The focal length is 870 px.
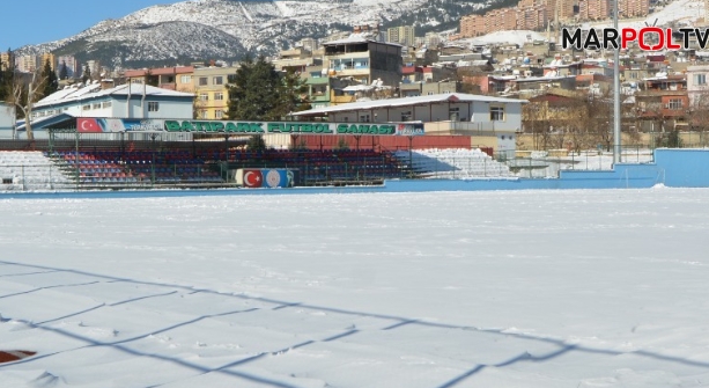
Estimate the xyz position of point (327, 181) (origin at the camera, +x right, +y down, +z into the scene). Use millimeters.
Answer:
(-1385, -663, 45380)

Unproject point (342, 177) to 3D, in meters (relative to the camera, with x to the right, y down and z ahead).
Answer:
(-0.62, -0.87, 47.00)

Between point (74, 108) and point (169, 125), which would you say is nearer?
point (169, 125)

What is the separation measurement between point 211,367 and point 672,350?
12.4ft

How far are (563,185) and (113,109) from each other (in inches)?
1363

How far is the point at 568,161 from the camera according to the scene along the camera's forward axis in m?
51.9

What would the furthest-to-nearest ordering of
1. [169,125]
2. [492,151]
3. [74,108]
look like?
[74,108]
[492,151]
[169,125]

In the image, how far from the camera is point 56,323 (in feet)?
28.7

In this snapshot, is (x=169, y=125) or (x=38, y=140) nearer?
(x=169, y=125)

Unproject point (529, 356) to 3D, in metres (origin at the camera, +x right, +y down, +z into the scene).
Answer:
(1.42, 1.32, 7.07)

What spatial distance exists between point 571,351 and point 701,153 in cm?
4279

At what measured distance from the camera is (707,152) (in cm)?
4653

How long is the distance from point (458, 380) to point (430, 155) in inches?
1871

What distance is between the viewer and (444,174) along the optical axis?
49650mm

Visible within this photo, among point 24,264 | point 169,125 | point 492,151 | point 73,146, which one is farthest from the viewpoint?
point 492,151

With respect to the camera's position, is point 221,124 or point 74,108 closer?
point 221,124

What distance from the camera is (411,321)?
8.72 metres

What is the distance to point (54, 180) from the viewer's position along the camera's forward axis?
4019 centimetres

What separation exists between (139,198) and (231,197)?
4043 mm

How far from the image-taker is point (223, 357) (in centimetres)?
717

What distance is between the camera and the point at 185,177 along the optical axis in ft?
143

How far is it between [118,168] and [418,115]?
90.5 feet

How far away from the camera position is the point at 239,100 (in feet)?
260
